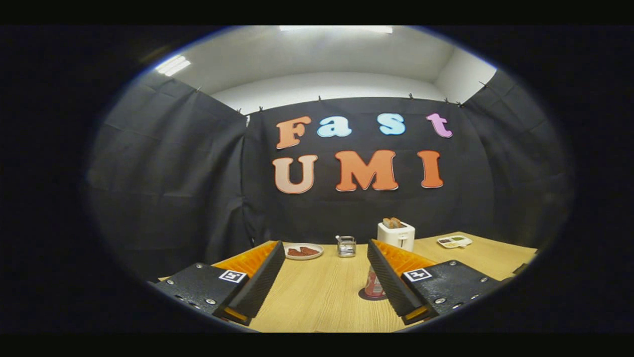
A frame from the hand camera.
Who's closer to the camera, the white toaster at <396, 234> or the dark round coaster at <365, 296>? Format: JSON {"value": "dark round coaster"}
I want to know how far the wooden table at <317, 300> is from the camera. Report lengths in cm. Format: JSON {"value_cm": 32.9}
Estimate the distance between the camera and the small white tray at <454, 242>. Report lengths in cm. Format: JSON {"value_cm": 55.5}
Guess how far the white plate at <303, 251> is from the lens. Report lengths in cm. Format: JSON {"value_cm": 72.5}
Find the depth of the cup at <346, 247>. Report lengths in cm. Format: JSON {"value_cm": 64.2}
